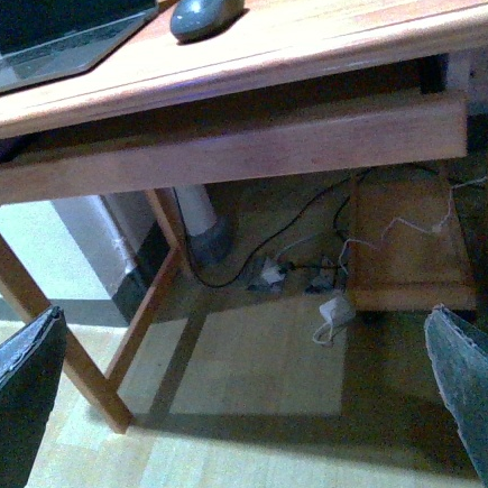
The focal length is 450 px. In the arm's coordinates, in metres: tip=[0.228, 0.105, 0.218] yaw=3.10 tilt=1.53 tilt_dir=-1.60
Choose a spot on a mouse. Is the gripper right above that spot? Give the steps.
Mouse: at (205, 11)
Spot straight below the gripper: (271, 394)
Gap right in the picture ≈ -0.004 m
Gap up in the picture ≈ 0.375 m
Picture right, in the arm's axes = (cos(yaw), sin(yaw)) = (cos(3.10), sin(3.10)) = (-0.999, 0.042)
Picture up, in the arm's axes = (-sin(yaw), cos(yaw)) = (-0.042, -0.999)
Move = gap right × picture right + gap up × picture up = -0.004 × (-0.999, 0.042) + 0.375 × (-0.042, -0.999) = (-0.012, -0.375) m
Target = tip + move = (0.228, 0.105) + (-0.012, -0.375) = (0.216, -0.270) m
Distance to move = √((-0.012)² + (-0.375)²) = 0.375 m
Lined up (within 0.02 m)? 0.375 ≥ 0.02, so no
